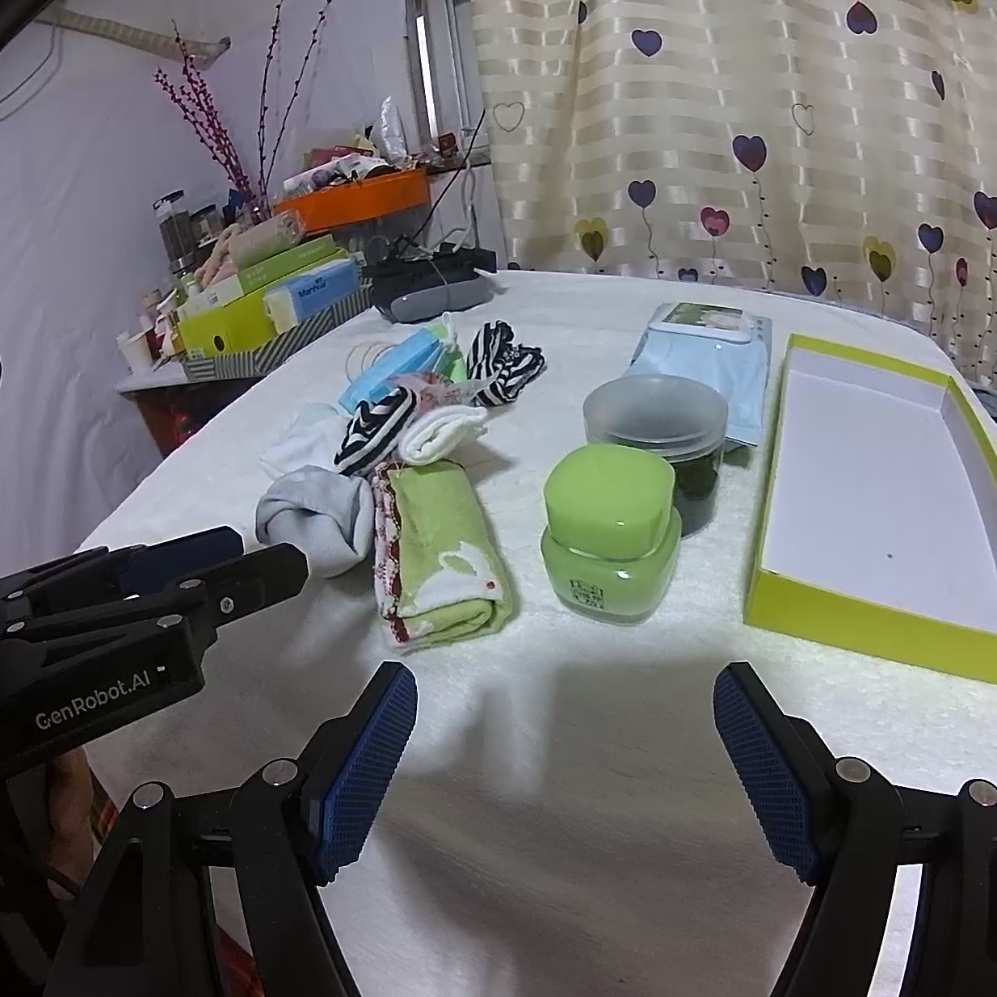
Q: Poking the pale grey bundled sock located at [323, 512] so it drifts away from the green jar: left or right side, as the camera sees it?
(A) right (B) left
A: A
Q: From the camera's view, would pushing the pale grey bundled sock located at [323, 512] on its right side make it slide toward the green jar?
(A) no (B) yes
A: A
